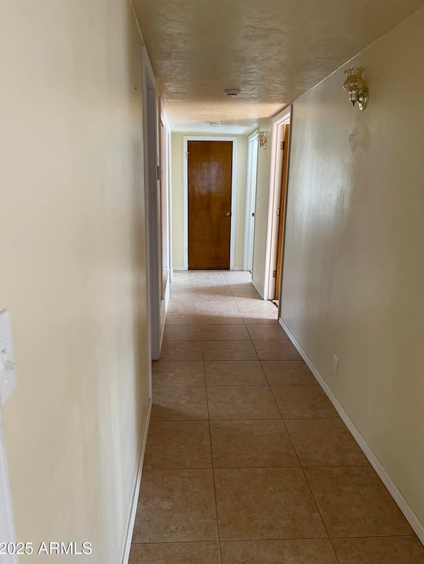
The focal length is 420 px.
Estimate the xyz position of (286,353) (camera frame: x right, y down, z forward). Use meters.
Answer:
(0.64, 0.62, 3.66)

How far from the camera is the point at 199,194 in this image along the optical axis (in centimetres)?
683

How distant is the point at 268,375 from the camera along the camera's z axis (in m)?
3.24

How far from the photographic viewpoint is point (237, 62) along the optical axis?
260cm

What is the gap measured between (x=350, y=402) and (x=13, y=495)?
2279mm

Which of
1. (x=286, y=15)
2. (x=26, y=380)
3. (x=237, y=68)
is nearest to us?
(x=26, y=380)

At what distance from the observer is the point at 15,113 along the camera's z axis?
23.3 inches

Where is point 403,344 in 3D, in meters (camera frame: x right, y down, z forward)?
(0.88, 0.29, 1.93)

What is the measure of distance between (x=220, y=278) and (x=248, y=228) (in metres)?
0.98

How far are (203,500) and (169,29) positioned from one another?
2.26 meters

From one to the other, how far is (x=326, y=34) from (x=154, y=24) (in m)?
0.85

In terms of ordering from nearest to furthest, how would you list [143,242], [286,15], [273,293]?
[286,15]
[143,242]
[273,293]

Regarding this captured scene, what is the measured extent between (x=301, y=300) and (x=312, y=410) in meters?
1.12

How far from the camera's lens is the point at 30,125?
0.65 meters

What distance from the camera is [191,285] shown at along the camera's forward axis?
19.8 feet

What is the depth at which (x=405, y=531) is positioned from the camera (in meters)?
1.79

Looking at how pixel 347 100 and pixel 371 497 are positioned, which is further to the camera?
pixel 347 100

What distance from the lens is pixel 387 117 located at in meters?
2.09

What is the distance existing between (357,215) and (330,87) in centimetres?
106

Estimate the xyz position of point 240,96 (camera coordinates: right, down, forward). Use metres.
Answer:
(0.24, -1.59, 3.62)

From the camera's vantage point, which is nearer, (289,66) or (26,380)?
(26,380)

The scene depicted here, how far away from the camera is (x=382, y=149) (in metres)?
2.15

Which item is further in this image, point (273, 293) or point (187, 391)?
point (273, 293)
